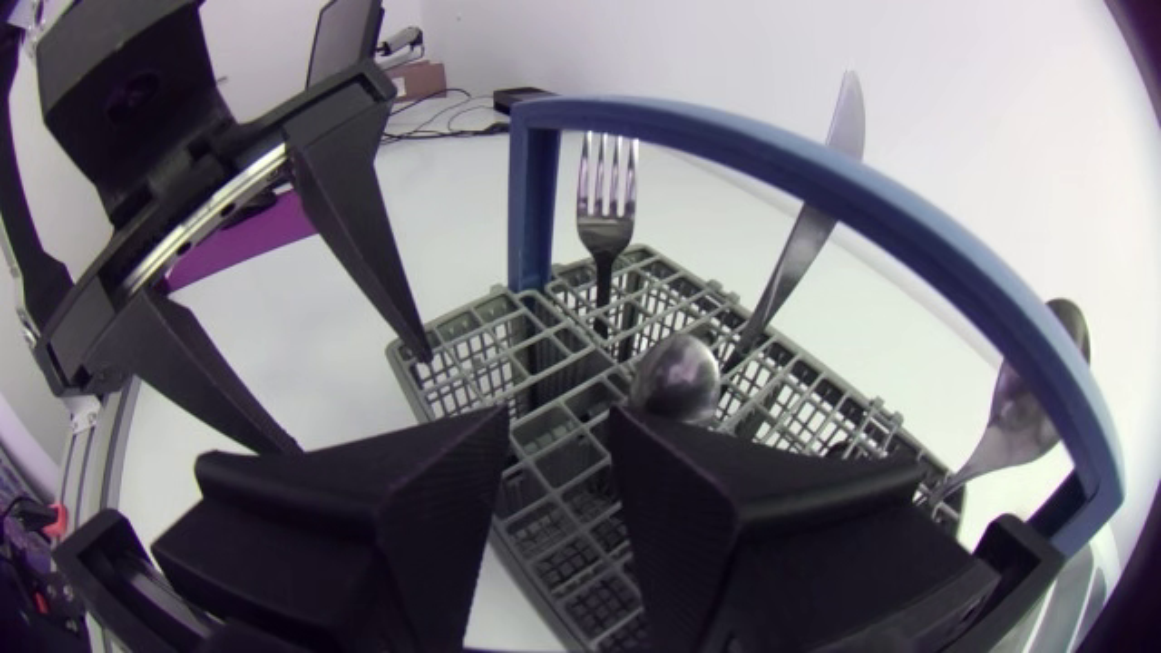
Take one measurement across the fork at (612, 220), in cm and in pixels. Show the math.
Real span ≈ 2.2 cm
Edges: (578, 219), (632, 222)
Span in the image = sqrt((632 - 578)^2 + (222 - 219)^2) = 54 px
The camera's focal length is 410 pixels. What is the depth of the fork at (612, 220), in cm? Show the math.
Depth = focal length * real span / span in the image = 410 * 2.2 / 54 = 16.7 cm
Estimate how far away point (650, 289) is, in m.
0.19
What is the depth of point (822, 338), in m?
0.34
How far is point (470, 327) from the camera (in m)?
0.17
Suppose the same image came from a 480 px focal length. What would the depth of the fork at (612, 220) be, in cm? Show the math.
Depth = focal length * real span / span in the image = 480 * 2.2 / 54 = 19.6 cm
